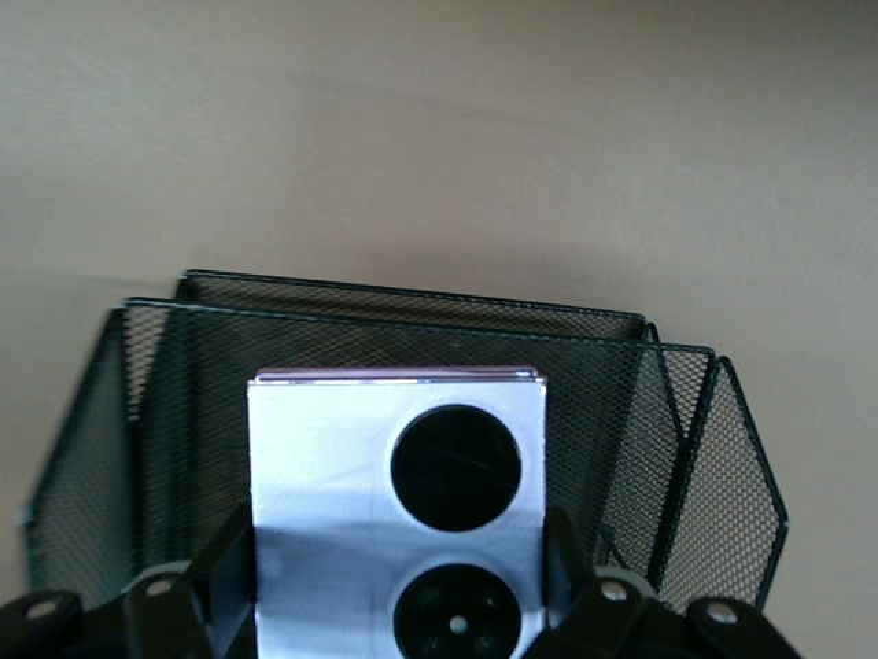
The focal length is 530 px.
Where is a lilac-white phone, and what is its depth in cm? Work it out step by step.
Pixel: (398, 529)
Opposite edges: (252, 514), (544, 512)
Apparent size = √((544 − 252)² + (514 − 512)²) = 292 px
Real size ≈ 7.5 cm
Depth = focal length × real size ÷ apparent size = 530 × 7.5 ÷ 292 = 13.6 cm
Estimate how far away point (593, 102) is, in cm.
26.4
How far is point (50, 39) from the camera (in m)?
0.220
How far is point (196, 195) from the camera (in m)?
0.245
